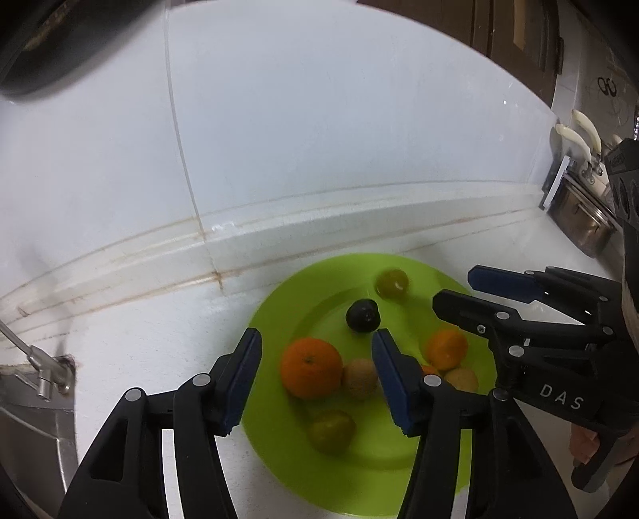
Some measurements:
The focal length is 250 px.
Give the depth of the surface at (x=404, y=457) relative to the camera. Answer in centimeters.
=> 12.0
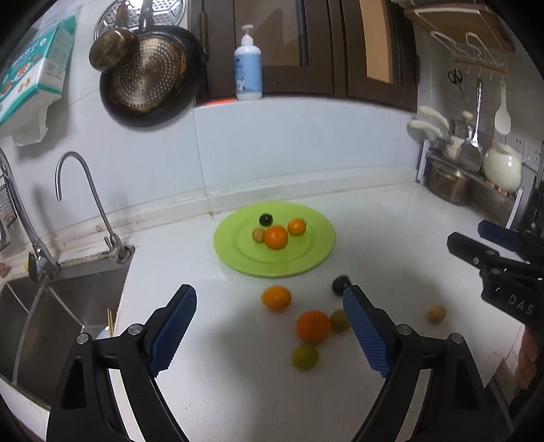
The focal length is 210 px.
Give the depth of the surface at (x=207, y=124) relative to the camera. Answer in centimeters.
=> 37.7
